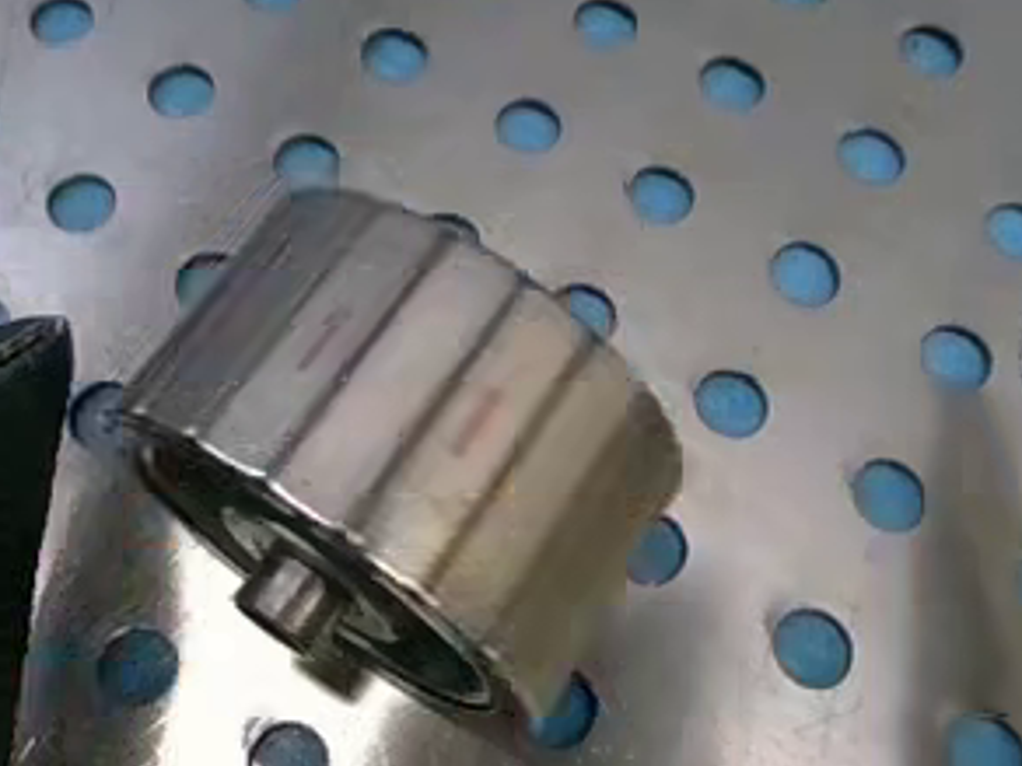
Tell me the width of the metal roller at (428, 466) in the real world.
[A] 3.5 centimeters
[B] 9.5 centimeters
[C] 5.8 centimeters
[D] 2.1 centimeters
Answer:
A
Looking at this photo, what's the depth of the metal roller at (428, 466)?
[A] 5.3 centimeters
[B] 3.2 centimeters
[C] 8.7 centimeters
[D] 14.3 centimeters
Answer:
C
